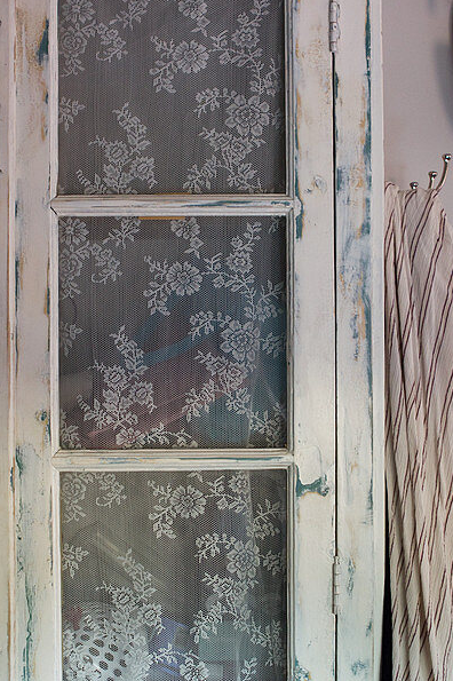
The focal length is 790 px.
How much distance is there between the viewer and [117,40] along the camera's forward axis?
1032 mm

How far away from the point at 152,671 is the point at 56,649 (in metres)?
0.13

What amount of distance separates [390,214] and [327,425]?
12.5 inches

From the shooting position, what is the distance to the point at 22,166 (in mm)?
1012

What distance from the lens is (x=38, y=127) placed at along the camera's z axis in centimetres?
101

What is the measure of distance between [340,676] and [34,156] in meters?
0.77

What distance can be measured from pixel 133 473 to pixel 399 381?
0.37 m

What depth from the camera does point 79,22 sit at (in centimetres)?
103

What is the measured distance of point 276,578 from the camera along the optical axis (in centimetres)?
102

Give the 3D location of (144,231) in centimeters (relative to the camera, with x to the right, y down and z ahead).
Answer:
(-11, -14, 102)

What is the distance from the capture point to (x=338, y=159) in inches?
39.8

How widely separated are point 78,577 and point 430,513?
1.53ft

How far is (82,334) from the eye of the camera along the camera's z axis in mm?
1021

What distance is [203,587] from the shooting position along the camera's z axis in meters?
1.02

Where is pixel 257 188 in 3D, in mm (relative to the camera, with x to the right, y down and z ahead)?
(41, -197, 1028)

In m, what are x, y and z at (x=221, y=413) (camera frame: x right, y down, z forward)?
(-0.01, 0.10, 1.02)

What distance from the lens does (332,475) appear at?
3.29ft

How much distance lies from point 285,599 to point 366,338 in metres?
0.35
